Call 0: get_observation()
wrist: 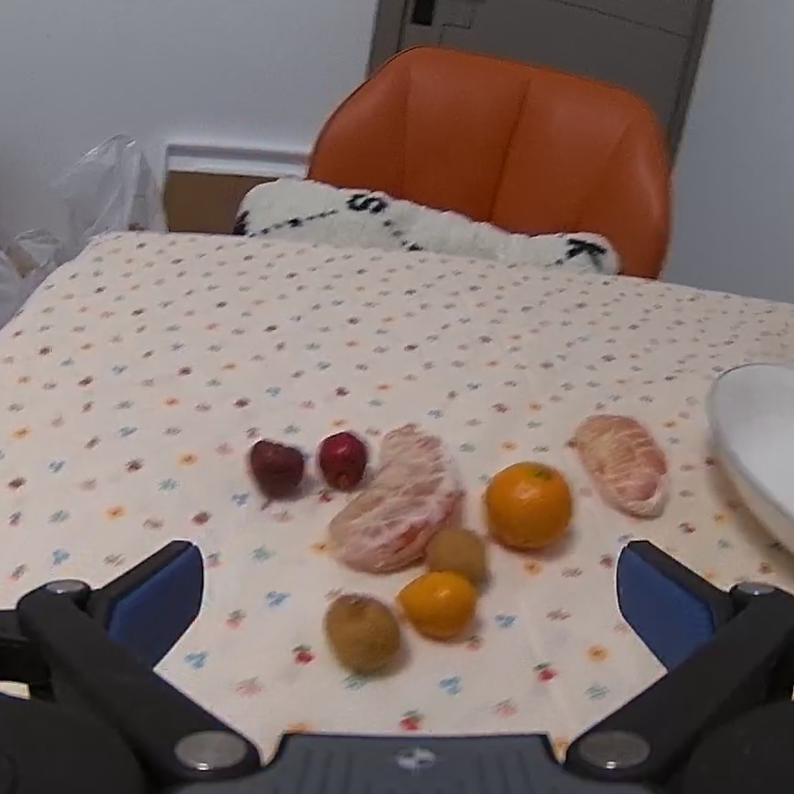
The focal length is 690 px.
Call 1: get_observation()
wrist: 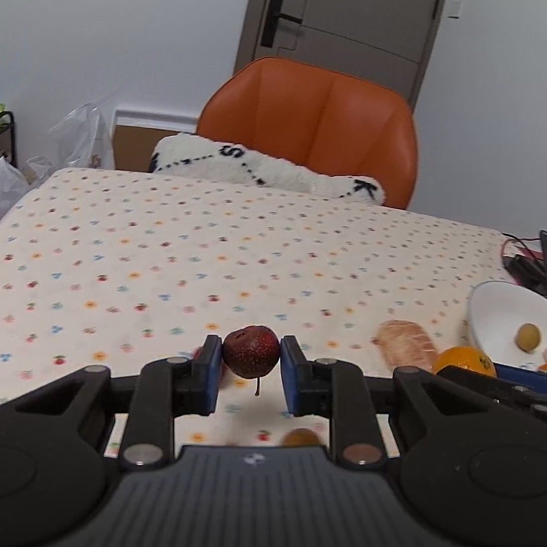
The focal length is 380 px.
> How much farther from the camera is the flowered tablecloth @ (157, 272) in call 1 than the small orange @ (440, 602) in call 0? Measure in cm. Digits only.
5.6
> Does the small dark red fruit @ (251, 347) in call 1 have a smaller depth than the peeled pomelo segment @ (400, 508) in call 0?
Yes
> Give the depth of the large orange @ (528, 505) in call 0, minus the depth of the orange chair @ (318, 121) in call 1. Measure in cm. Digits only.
-50.2
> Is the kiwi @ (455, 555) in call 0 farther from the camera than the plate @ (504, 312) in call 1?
No
